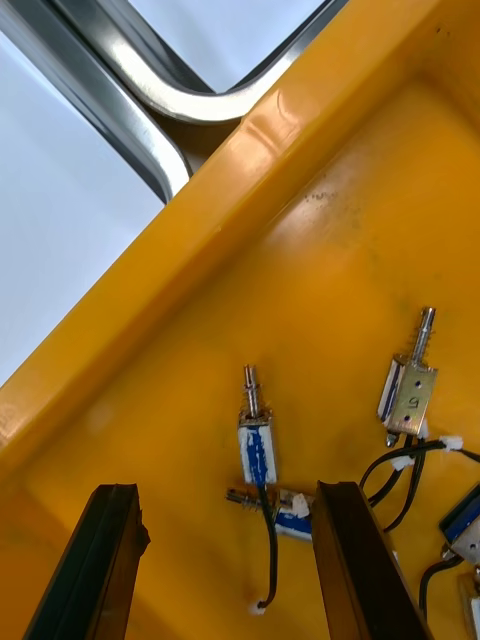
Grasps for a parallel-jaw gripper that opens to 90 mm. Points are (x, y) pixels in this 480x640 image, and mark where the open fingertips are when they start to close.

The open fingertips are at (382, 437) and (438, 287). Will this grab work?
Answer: No

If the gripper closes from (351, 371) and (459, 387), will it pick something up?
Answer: Yes

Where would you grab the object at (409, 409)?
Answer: [[368, 354], [451, 375]]

